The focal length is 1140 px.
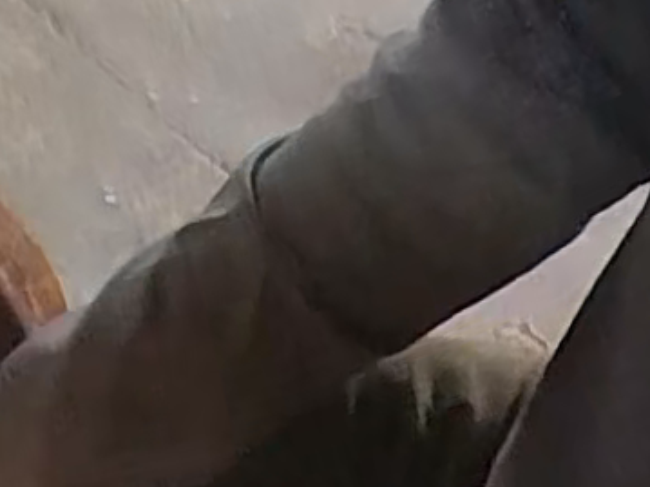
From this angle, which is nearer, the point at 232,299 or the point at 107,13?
the point at 232,299

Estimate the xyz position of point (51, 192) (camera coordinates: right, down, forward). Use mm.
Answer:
(-284, -53, 1176)

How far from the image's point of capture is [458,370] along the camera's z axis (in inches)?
21.37

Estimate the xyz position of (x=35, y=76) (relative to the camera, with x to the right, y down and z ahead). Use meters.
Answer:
(-0.326, -0.188, 1.272)

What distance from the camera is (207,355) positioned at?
36.2cm

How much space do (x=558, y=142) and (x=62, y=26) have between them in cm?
105.3

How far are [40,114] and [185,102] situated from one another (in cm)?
15.9

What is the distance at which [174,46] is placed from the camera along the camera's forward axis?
4.393 ft

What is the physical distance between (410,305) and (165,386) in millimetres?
93

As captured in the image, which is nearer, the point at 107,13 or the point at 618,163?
the point at 618,163

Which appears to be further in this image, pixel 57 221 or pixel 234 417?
pixel 57 221

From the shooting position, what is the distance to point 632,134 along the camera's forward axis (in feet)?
1.277

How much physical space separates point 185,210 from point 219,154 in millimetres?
71

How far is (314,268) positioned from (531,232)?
0.086 metres

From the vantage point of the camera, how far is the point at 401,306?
398mm

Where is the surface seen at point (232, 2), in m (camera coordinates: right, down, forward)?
(-0.116, -0.302, 1.419)

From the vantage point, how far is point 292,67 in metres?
1.342

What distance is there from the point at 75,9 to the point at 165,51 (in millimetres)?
122

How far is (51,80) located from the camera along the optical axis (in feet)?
4.165

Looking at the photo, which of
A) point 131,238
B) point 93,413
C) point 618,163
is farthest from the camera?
point 131,238

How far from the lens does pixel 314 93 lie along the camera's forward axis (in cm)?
131.5

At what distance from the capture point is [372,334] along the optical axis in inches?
15.65

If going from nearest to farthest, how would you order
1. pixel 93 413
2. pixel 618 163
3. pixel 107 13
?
pixel 93 413
pixel 618 163
pixel 107 13
